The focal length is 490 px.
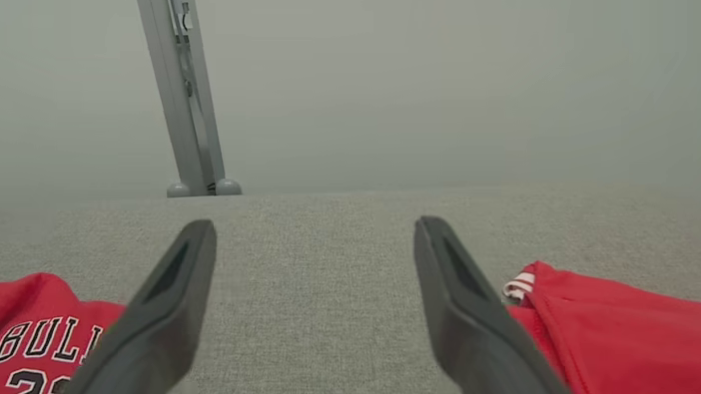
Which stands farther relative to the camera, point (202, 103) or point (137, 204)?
point (202, 103)

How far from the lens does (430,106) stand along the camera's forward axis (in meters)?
0.69

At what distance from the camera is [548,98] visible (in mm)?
681

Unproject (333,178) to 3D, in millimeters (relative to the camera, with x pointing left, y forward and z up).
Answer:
(29, 752, 29)

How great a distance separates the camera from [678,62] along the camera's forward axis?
65.1cm

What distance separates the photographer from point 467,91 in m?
0.68

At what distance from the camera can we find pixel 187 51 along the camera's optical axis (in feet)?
2.17

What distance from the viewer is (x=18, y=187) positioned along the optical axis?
750mm

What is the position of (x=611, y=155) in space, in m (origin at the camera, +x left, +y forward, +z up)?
(-0.362, 0.719, 0.059)

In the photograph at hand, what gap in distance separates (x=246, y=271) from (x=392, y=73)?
1.375 ft

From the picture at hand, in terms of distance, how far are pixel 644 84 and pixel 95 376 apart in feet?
2.46

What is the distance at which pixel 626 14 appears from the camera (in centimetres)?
62.5

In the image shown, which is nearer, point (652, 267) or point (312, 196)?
point (652, 267)

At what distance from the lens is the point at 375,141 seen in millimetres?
720

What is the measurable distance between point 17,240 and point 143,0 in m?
0.38

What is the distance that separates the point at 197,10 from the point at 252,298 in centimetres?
47.0

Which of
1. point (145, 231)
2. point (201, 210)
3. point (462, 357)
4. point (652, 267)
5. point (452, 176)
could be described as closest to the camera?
point (462, 357)

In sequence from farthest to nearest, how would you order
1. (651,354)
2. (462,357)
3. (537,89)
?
1. (537,89)
2. (651,354)
3. (462,357)

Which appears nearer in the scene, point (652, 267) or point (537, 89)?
point (652, 267)

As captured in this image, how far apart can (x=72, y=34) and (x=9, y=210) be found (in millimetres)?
308

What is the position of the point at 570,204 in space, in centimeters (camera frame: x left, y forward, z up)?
(-18.2, 42.9, -0.7)

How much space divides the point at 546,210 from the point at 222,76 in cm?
46.4

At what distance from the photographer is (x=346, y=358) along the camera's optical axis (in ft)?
0.87
